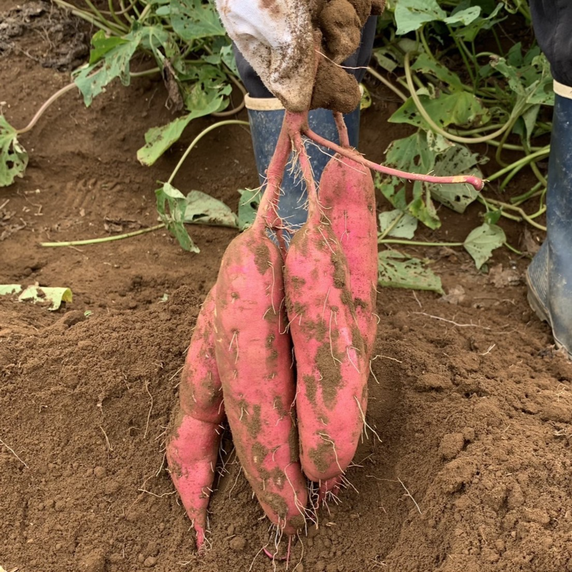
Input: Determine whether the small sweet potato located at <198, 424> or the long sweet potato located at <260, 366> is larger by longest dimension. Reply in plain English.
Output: The long sweet potato is larger.
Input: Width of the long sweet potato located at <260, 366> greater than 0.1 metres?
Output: No.
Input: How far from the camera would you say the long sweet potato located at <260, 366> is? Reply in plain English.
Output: Roughly 0.67 metres.
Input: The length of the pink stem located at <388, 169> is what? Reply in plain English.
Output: 0.13 metres, roughly.
